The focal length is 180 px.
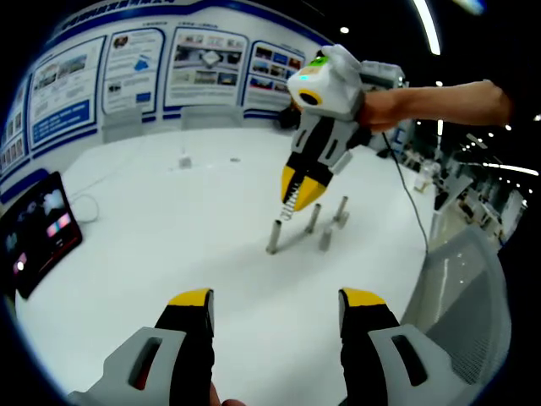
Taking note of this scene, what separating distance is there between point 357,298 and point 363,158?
115.7cm

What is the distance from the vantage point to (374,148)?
6.970ft

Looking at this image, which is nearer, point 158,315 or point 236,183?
point 158,315

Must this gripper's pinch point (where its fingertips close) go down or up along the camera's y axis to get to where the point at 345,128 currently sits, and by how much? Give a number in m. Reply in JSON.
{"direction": "up", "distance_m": 0.147}

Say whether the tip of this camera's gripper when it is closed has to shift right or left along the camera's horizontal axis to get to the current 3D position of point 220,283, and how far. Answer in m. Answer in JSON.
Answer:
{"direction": "left", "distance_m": 0.071}

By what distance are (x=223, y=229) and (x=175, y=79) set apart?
2067mm

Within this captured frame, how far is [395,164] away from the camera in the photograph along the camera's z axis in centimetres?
127.4

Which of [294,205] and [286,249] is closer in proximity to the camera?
[294,205]

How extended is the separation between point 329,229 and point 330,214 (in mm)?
81

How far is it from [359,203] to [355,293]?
42.9 cm

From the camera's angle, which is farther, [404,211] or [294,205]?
[404,211]

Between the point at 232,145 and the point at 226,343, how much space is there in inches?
27.92

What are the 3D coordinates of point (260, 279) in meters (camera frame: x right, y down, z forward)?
(-0.017, 0.096, 0.225)

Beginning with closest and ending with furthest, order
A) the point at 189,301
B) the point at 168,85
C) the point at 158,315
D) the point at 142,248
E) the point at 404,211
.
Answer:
1. the point at 189,301
2. the point at 158,315
3. the point at 142,248
4. the point at 404,211
5. the point at 168,85

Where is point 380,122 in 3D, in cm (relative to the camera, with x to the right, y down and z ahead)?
(14.3, -11.3, 18.8)

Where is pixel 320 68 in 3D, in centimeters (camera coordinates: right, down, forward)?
(4.6, -13.5, 13.2)

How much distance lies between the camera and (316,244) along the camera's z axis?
301 millimetres

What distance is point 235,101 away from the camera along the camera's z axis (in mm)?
2005

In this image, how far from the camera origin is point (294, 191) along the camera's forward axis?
0.766ft

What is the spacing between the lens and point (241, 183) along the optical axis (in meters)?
0.44

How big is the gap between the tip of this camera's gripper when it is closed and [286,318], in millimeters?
99

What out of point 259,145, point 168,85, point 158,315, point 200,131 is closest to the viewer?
point 158,315

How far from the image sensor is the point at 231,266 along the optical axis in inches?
9.18

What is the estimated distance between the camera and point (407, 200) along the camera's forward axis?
59.6 centimetres

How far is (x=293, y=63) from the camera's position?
2.04 m

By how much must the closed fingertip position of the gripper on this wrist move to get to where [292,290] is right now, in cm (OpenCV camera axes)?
(2.2, 5.1, 10.2)

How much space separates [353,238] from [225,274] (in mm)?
254
